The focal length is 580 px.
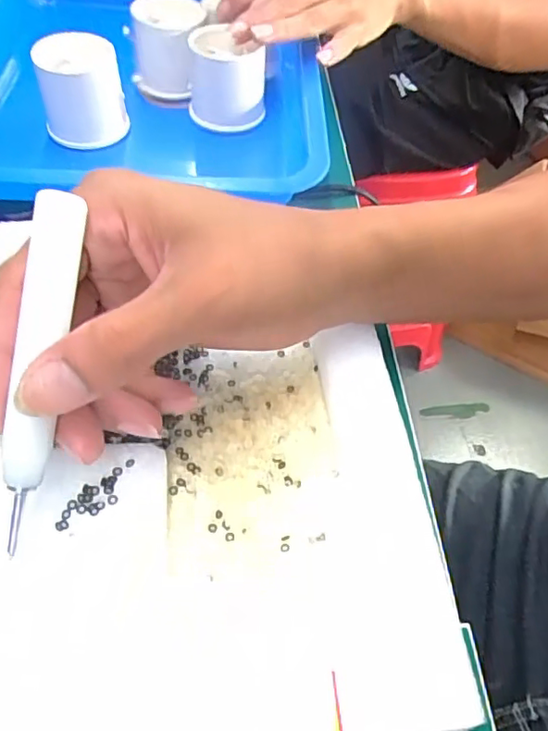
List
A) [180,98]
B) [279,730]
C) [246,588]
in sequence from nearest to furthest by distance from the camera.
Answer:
[279,730]
[246,588]
[180,98]

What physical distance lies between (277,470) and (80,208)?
0.13m

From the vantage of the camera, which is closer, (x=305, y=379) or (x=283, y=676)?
(x=283, y=676)

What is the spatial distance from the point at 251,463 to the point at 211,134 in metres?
0.27

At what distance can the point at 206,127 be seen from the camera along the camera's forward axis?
0.41m

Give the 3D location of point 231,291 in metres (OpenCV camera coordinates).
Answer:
(-0.013, -0.023, 0.183)

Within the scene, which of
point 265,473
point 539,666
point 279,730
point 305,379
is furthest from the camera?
point 539,666

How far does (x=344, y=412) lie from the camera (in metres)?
0.26

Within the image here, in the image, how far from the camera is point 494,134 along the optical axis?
885 mm

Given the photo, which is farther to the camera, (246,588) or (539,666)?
(539,666)

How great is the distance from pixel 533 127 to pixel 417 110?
217 millimetres

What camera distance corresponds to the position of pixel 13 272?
0.19 metres

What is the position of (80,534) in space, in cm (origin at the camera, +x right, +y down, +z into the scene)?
(-7.0, 6.1, 20.8)

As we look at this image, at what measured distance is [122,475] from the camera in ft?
0.72

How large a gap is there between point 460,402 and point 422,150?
1.806 feet

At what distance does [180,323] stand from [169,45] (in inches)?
12.44

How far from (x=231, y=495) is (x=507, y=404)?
1086mm

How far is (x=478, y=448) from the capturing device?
111.9 centimetres

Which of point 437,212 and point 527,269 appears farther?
point 527,269

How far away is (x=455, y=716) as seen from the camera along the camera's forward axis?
181 millimetres

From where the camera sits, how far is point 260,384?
269 millimetres

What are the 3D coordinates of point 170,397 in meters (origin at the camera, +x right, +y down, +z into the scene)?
(-0.040, 0.012, 0.223)

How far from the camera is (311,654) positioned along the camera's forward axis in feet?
0.65
